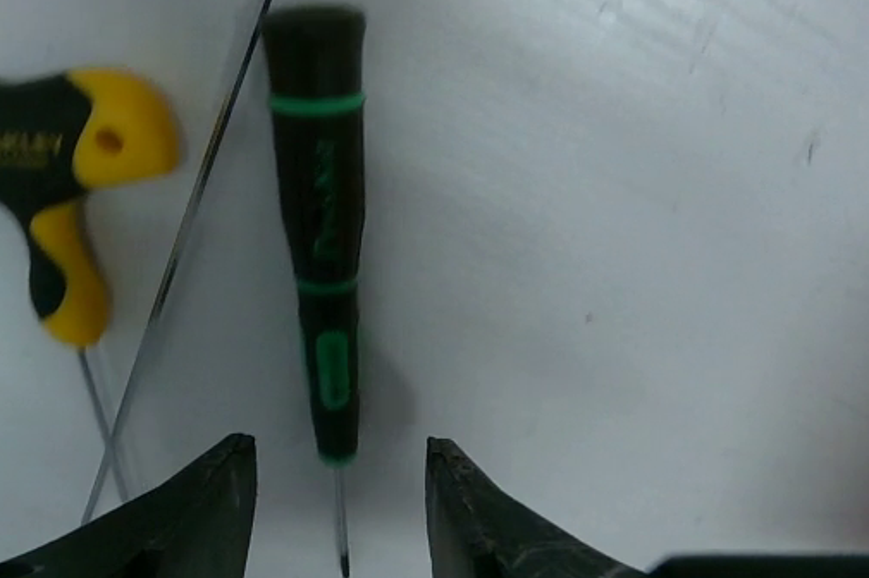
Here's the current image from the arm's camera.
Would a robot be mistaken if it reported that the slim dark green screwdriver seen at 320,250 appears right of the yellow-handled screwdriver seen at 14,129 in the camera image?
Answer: No.
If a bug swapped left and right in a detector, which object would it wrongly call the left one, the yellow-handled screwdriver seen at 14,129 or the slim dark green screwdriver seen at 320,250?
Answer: The slim dark green screwdriver.
